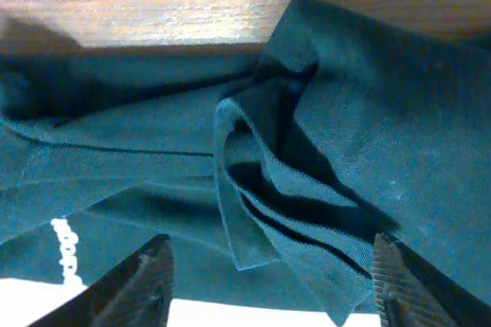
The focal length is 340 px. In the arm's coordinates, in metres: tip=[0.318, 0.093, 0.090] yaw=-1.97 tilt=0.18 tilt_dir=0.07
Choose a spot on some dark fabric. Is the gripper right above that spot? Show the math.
Dark fabric: pixel (383, 129)
Where the gripper would land: (283, 175)
Error right in the picture ≈ 0.041 m
Error up in the picture ≈ 0.023 m
Picture right, in the arm's axes = (cos(yaw), sin(yaw)) = (cos(-1.97), sin(-1.97)) = (-0.389, -0.921)
Picture up, in the arm's axes = (-sin(yaw), cos(yaw)) = (0.921, -0.389)
Move = error right * picture right + error up * picture up = 0.041 * (-0.389, -0.921) + 0.023 * (0.921, -0.389) = (0.005, -0.047) m
New position = tip + move = (0.318, 0.093) + (0.005, -0.047) = (0.323, 0.046) m
Distance to move = sqrt(0.005^2 + (-0.047)^2) = 0.047 m
Lined up (within 0.02 m)? 0.047 >= 0.02, so no
